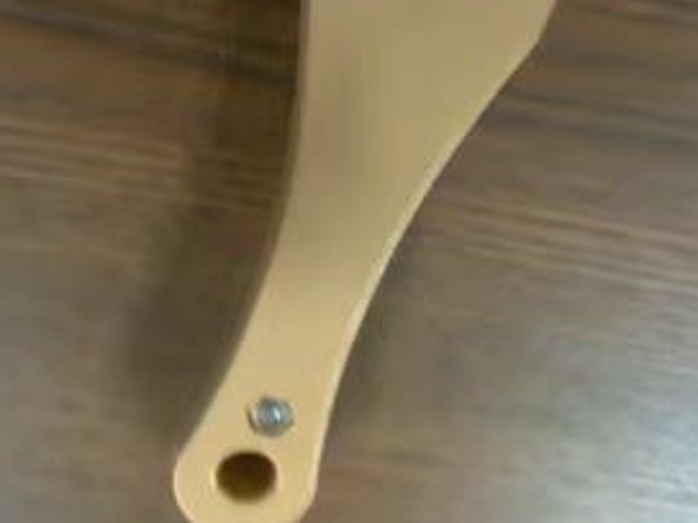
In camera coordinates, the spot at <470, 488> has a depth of 0.17 m.
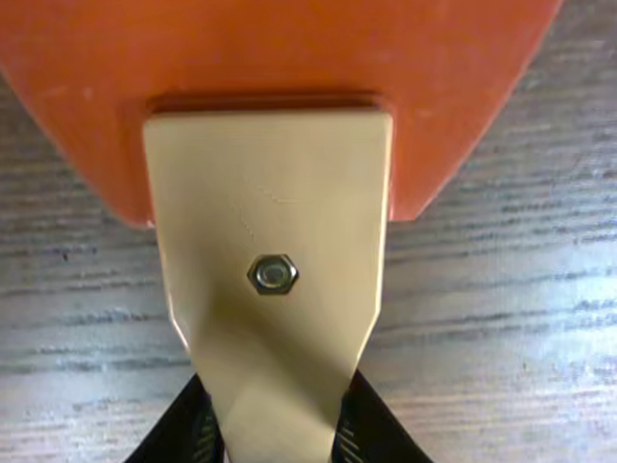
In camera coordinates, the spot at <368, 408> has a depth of 0.07 m.
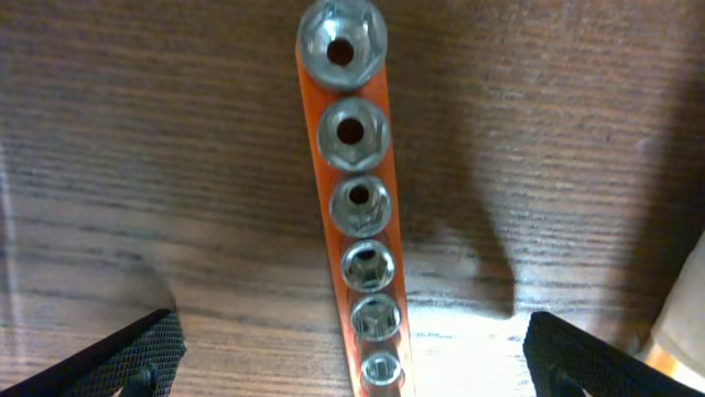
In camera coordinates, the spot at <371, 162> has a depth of 0.07 m.
